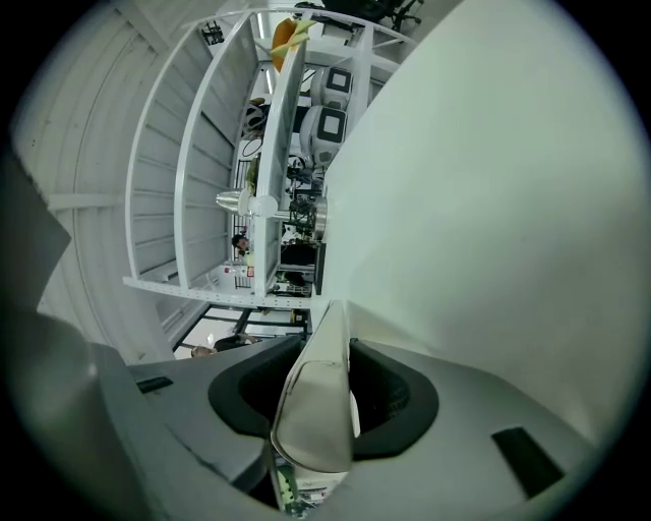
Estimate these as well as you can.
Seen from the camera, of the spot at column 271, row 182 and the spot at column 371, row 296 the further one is the spot at column 271, row 182.
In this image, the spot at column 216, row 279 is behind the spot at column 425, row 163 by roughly 226.1 in.
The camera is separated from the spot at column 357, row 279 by 7.6 in.
